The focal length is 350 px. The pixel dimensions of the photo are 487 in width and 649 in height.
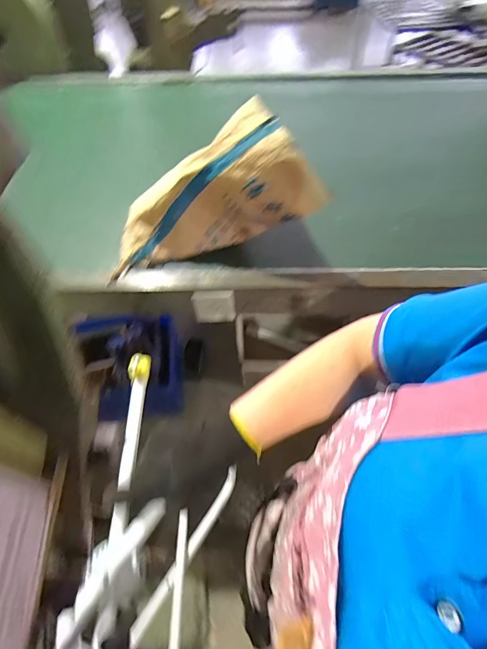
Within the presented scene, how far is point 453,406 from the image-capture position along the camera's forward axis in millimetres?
204

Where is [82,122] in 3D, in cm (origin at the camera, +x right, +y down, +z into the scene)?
(-58.0, -72.9, 126.0)

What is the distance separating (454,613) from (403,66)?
278.0cm

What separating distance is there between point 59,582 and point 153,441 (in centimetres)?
13.5

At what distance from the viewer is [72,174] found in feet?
4.325

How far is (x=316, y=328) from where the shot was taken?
5.676 ft

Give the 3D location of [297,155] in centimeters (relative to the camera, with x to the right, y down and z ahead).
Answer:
(10.2, -31.8, 65.8)

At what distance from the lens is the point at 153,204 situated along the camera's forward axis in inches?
30.78

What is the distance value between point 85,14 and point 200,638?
2.612 metres

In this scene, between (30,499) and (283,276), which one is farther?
(283,276)

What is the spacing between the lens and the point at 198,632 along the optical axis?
42.16 inches

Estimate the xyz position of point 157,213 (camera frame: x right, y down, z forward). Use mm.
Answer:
(-187, -242, 762)

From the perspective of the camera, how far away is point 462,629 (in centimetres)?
15.9

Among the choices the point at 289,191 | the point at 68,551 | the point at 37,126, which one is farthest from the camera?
the point at 37,126

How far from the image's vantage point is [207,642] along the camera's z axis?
3.484 ft

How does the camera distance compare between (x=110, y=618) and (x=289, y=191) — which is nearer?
(x=110, y=618)

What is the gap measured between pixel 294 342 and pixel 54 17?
64.16 inches

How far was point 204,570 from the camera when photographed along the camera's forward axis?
45.51 inches

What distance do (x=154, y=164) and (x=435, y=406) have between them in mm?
1517

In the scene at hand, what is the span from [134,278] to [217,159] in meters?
0.303

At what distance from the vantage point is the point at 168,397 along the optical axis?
1.427 meters

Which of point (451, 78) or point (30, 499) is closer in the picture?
point (30, 499)

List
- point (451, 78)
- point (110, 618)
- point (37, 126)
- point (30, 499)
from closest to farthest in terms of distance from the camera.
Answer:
point (30, 499)
point (110, 618)
point (37, 126)
point (451, 78)
